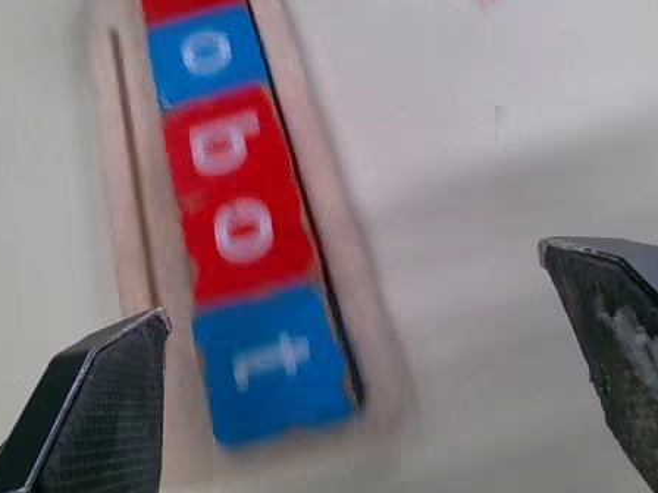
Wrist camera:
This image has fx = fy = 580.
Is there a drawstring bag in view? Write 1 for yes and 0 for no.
0
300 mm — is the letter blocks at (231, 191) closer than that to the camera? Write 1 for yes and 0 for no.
1
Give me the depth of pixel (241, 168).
The z-distance from the camera to pixel (241, 168) is 144 mm.
